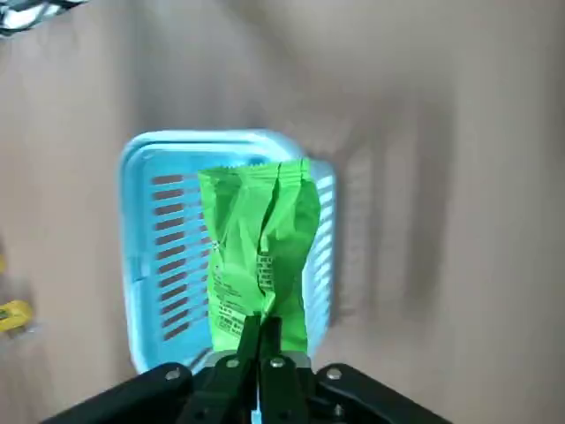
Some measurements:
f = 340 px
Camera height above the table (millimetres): 440
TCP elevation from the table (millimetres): 318
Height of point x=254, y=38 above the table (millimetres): 0
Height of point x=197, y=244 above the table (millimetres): 79
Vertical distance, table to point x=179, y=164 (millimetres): 114
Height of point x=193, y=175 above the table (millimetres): 86
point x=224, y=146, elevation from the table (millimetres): 174
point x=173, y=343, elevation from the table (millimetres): 136
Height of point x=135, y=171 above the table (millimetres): 171
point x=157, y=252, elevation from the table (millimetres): 145
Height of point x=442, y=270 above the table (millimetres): 0
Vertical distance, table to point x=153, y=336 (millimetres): 162
